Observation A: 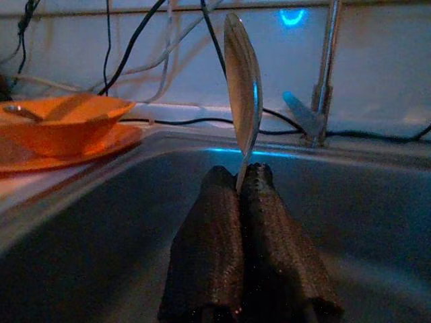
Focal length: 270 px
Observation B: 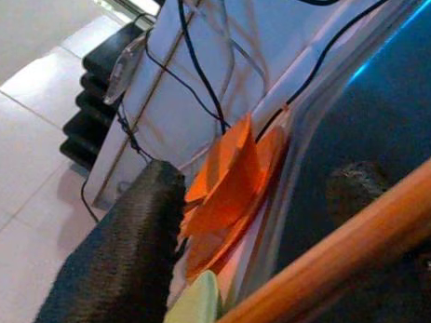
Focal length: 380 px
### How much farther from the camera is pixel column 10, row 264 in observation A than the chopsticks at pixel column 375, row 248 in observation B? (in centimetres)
13.6

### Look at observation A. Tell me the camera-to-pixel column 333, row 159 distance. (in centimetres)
36.4

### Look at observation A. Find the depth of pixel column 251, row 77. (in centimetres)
8.7

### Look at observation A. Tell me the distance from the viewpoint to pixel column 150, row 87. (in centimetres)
52.0

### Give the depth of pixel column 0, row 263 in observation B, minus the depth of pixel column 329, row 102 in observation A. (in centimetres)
45.4

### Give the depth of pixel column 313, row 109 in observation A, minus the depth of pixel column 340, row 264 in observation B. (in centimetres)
33.1

